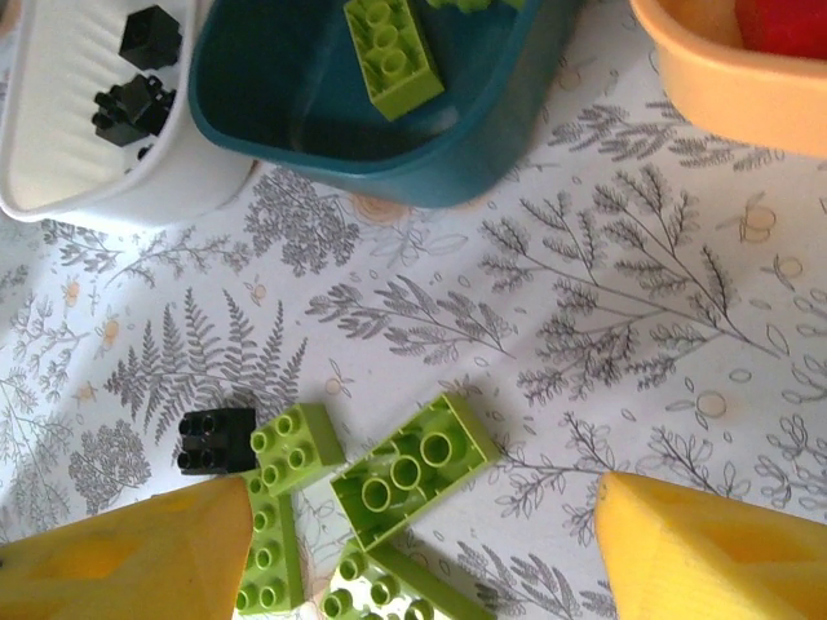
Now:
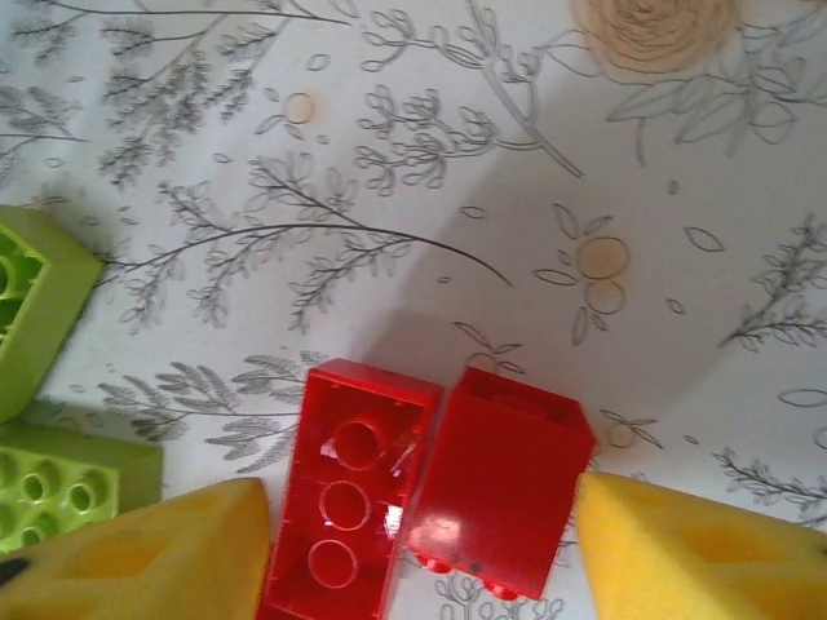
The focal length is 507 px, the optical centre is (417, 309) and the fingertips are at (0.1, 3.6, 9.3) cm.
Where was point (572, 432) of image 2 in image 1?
out of view
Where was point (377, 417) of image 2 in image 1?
out of view
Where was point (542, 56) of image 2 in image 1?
out of view
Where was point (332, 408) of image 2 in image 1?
out of view
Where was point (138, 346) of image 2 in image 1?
[504, 528]
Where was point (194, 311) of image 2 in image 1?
[564, 522]
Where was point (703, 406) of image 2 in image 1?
out of view
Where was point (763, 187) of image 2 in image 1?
out of view
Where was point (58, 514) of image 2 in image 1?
out of view
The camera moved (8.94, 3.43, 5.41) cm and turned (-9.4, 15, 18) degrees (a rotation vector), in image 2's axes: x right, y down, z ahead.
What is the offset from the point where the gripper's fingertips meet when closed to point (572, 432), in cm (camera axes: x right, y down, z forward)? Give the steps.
Same point in image 1: out of view, so can't triangulate
Depth ≈ 10.5 cm
Right of the camera = (x − centre x) × depth ÷ focal length = (572 − 417) × 10.5 ÷ 507 = 3.2 cm
Down from the camera = (y − centre y) × depth ÷ focal length = (432 − 309) × 10.5 ÷ 507 = 2.5 cm
Offset = (right, down, depth) − fingertips = (3.2, 2.5, 10.5) − (0.1, 3.6, 9.3) = (3.1, -1.1, 1.2) cm
Between the fingers? maybe
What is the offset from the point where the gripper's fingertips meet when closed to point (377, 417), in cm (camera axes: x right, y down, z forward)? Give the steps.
Same point in image 1: out of view, so can't triangulate
Depth ≈ 12.3 cm
Right of the camera = (x − centre x) × depth ÷ focal length = (377 − 417) × 12.3 ÷ 507 = -1.0 cm
Down from the camera = (y − centre y) × depth ÷ focal length = (417 − 309) × 12.3 ÷ 507 = 2.6 cm
Offset = (right, down, depth) − fingertips = (-1.0, 2.6, 12.3) − (0.1, 3.6, 9.3) = (-1.1, -1.0, 3.0) cm
Between the fingers? no
